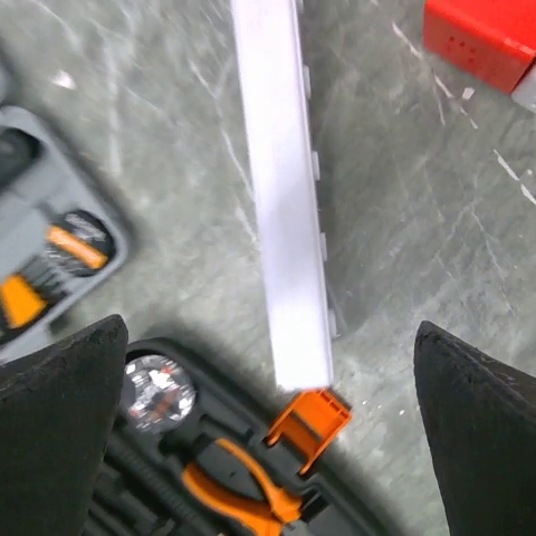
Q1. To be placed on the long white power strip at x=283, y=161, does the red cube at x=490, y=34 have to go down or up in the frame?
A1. down

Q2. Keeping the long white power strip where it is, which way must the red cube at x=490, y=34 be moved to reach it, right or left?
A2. left

